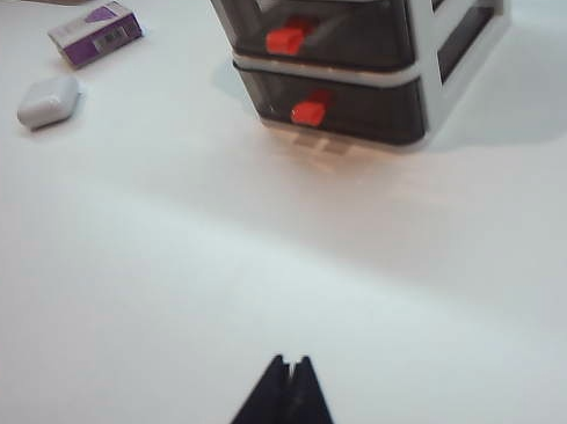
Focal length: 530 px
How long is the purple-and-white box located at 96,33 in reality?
0.077 m

